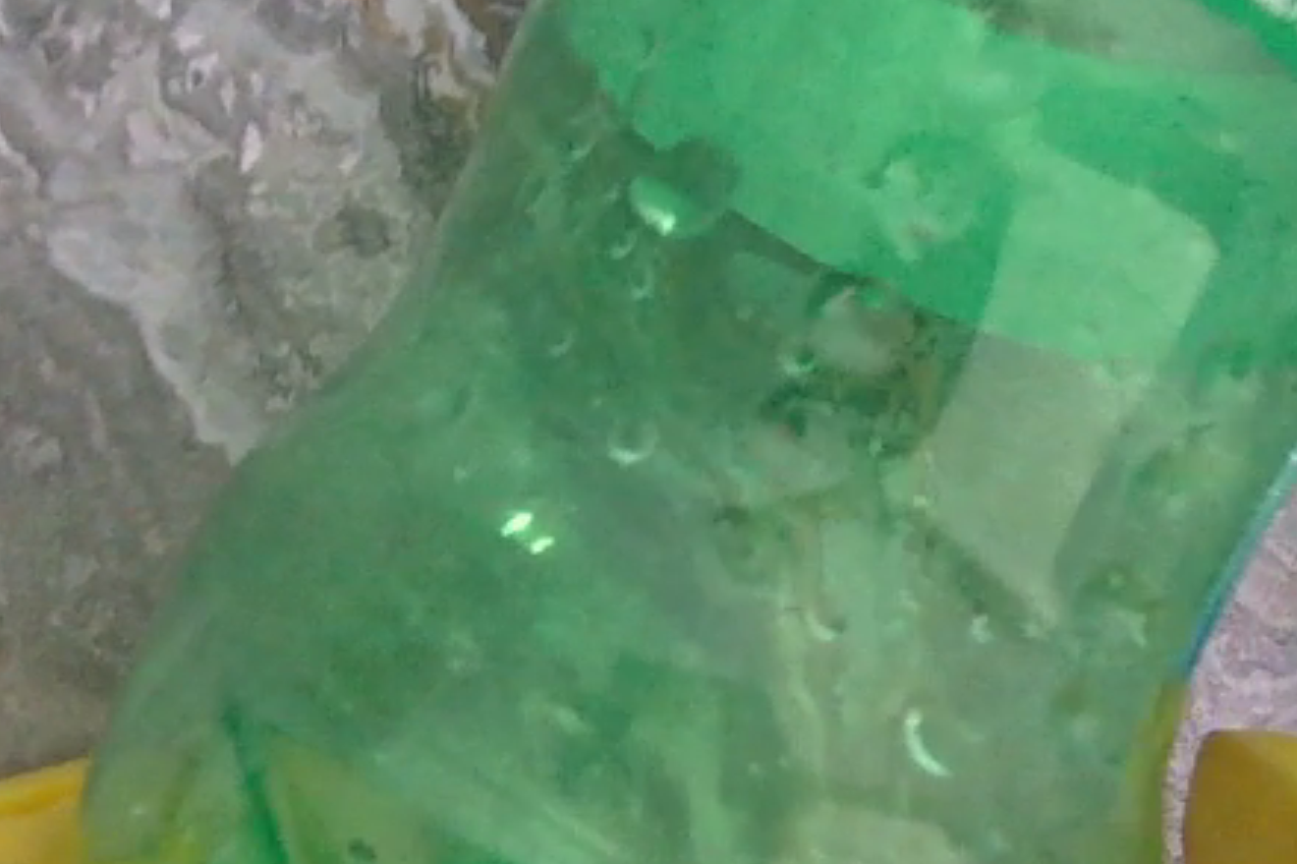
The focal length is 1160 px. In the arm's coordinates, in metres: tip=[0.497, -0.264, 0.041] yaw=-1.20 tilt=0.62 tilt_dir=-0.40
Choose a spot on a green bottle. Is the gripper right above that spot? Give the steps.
Green bottle: at (803, 455)
Where the gripper would land: (685, 802)
Error right in the image ≈ -0.007 m, ignoring height (the point only appears right of the landing spot because of the viewpoint)
Error up in the image ≈ 0.031 m
Image right, in the arm's axes = (cos(yaw), sin(yaw)) = (cos(-1.20), sin(-1.20)) = (0.362, -0.932)
Image up, in the arm's axes = (-sin(yaw), cos(yaw)) = (0.932, 0.362)
Move = error right · image right + error up · image up = -0.007 · (0.362, -0.932) + 0.031 · (0.932, 0.362) = (0.026, 0.018) m
Goal = tip + move = (0.497, -0.264) + (0.026, 0.018) = (0.523, -0.246) m
Length of the move = √(0.026² + 0.018²) = 0.032 m
Lined up (within 0.02 m)? 0.032 ≥ 0.02, so no
